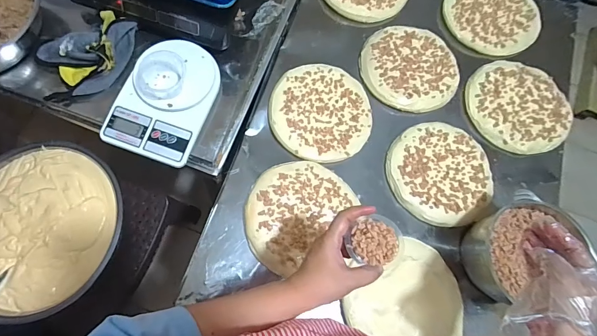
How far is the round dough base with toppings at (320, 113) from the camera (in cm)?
70.5
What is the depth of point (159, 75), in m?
0.575
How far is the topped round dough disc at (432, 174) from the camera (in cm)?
67.0
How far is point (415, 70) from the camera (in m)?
0.733
